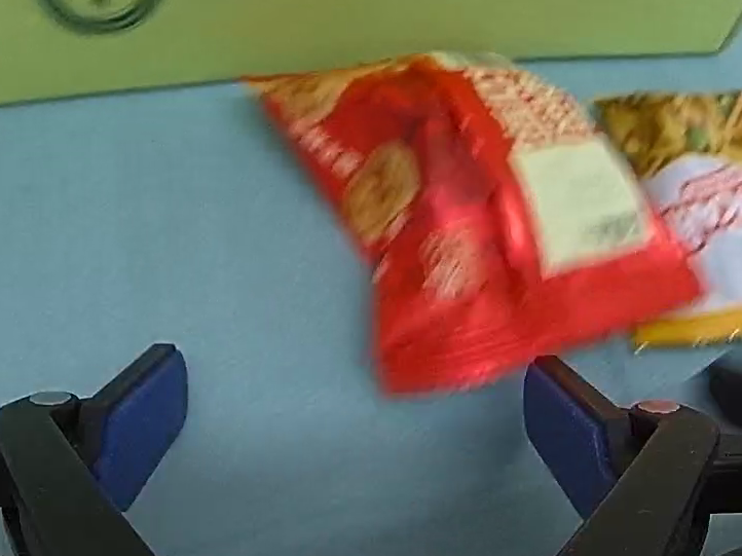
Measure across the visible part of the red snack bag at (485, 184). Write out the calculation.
Real size ≈ 6.8 cm
Opposite edges: (356, 242), (600, 134)
Apparent size = √((600 - 356)² + (242 - 134)²) = 267 px
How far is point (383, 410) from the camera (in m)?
0.167
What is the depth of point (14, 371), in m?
0.158
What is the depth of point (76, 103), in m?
0.213
